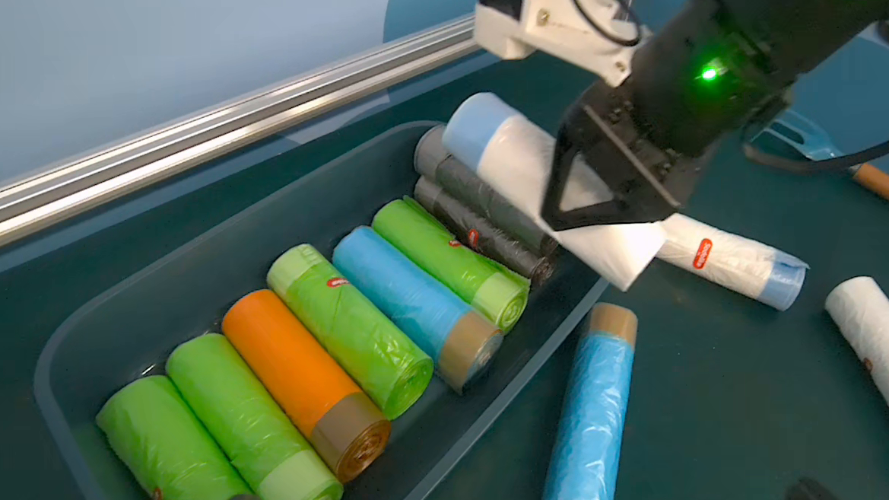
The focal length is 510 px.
Depth-wise, along the approach, the storage box at <269, 205> lies in front of the fingers by 0.30 m.
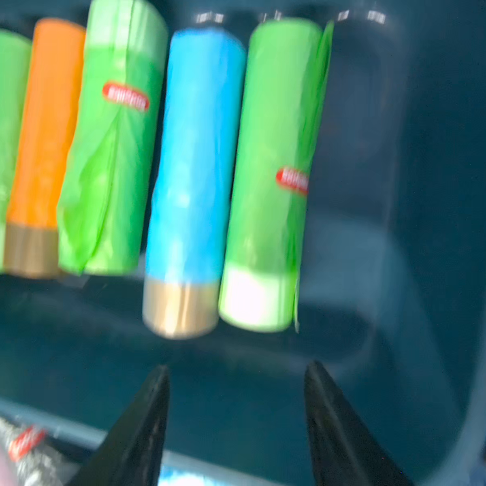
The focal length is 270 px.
Depth-wise, along the approach, the blue roll at <194, 168> lies in front of the fingers by 0.07 m.
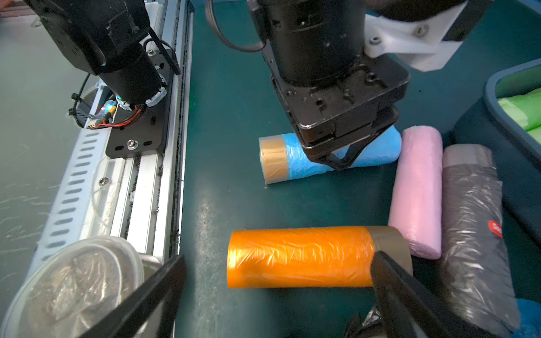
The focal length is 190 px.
Depth-wise, along the approach, the pink roll at <416, 187> lies in front of the fingers by 0.10 m.
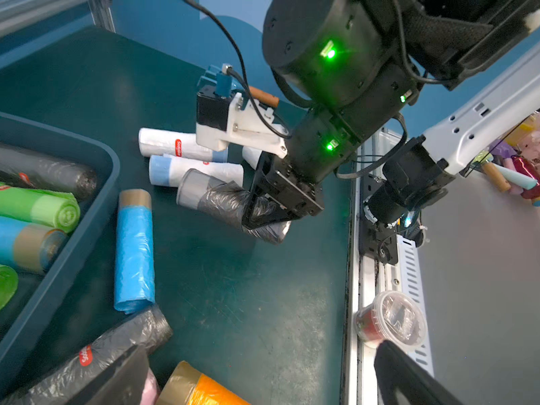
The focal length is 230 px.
Depth-wise, along the approach, the storage box at <45, 134> lies in front of the fingers by 0.24 m.
